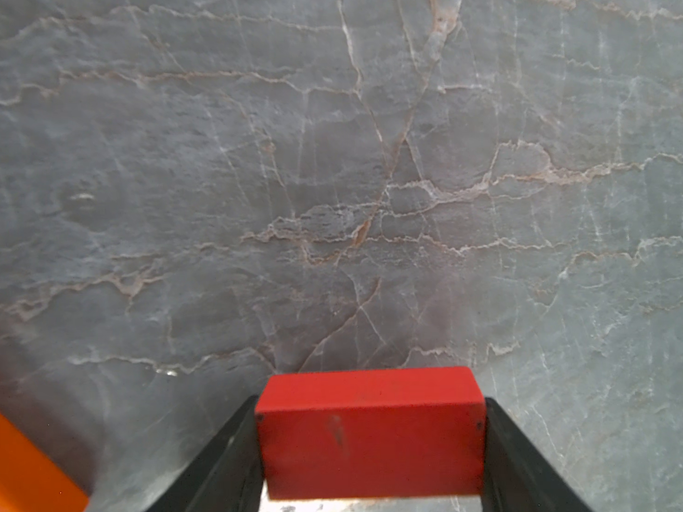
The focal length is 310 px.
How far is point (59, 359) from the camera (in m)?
0.084
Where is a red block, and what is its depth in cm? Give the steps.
Pixel: (360, 434)
Edges: (258, 439), (484, 429)
Apparent size = sqrt((484 - 258)^2 + (439 - 429)^2) = 226 px
True size ≈ 5.8 cm
Depth = focal length * true size / apparent size = 310 * 5.8 / 226 = 8.0 cm
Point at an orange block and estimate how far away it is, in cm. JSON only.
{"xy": [10, 476], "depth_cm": 7.3}
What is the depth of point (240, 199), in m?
0.097
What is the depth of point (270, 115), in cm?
10.0
